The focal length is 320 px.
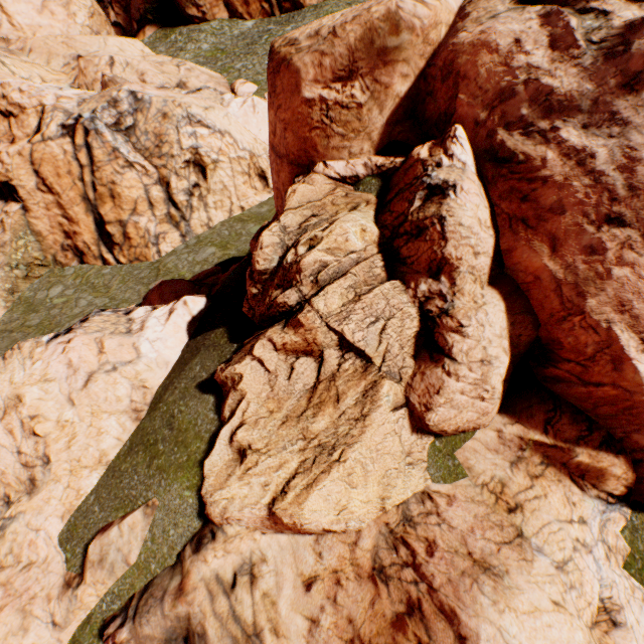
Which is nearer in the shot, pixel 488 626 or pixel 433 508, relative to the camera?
pixel 488 626

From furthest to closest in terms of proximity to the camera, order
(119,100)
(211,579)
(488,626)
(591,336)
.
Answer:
(119,100)
(211,579)
(591,336)
(488,626)

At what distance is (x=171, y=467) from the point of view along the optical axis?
6.47m

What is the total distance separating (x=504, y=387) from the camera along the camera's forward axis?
228 inches

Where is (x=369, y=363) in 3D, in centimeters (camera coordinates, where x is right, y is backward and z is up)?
(91, -612, -79)

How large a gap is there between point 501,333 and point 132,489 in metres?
7.70

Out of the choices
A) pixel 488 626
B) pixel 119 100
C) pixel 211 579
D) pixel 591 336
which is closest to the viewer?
pixel 488 626

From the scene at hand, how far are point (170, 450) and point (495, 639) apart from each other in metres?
6.04

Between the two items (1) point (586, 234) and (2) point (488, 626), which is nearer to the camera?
(2) point (488, 626)

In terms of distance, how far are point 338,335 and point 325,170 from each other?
3.78m

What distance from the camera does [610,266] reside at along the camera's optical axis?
15.6ft

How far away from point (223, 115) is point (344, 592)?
24673 mm

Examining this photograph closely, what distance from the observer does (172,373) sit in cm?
811

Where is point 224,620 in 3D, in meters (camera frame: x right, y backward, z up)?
(-1.52, -5.05, -4.68)

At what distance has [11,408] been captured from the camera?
684 cm

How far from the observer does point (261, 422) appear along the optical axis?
619cm

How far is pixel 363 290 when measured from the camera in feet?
20.1

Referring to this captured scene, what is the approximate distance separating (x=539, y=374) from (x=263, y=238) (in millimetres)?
5821

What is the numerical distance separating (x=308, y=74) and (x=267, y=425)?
23.0ft

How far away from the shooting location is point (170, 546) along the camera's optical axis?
5.81 meters

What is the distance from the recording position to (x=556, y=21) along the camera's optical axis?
16.6 feet

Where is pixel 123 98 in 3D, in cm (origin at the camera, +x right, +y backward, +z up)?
(-1136, -1841, 1280)

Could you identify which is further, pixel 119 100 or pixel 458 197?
pixel 119 100
